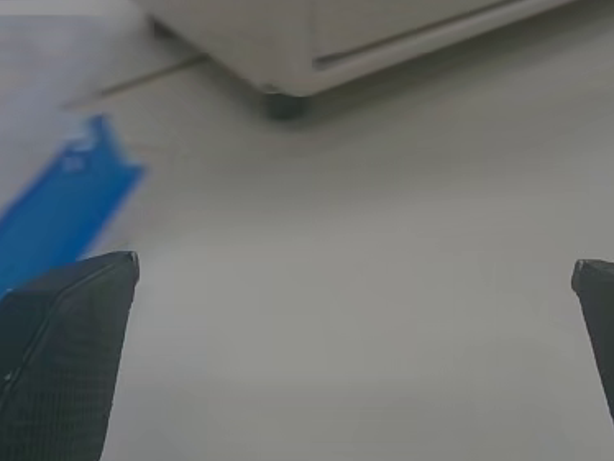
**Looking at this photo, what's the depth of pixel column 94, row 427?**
3.2 inches

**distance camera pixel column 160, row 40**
11.9 inches

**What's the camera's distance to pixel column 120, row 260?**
3.8 inches

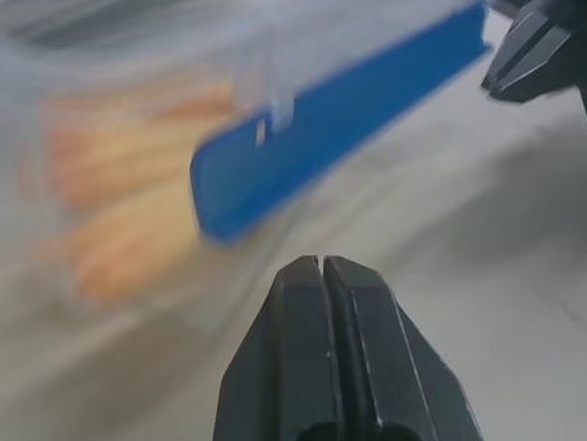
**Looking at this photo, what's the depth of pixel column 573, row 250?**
8.8 inches

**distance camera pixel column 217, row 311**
6.2 inches

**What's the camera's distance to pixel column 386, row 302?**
2.9 inches

